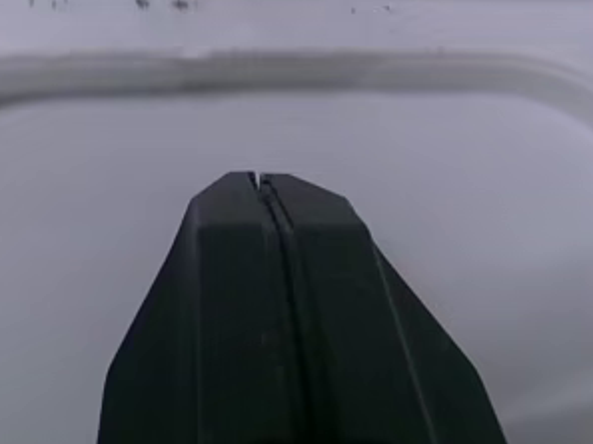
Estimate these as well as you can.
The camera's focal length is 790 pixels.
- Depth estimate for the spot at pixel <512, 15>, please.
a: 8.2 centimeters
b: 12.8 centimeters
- b
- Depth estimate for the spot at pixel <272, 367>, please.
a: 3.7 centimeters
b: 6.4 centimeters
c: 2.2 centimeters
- b
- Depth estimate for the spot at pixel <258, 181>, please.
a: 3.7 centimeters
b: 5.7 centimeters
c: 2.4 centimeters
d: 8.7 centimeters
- d
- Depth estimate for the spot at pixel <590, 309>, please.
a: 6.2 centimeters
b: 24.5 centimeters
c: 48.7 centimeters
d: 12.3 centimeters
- d
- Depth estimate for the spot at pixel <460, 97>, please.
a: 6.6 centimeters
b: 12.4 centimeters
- b
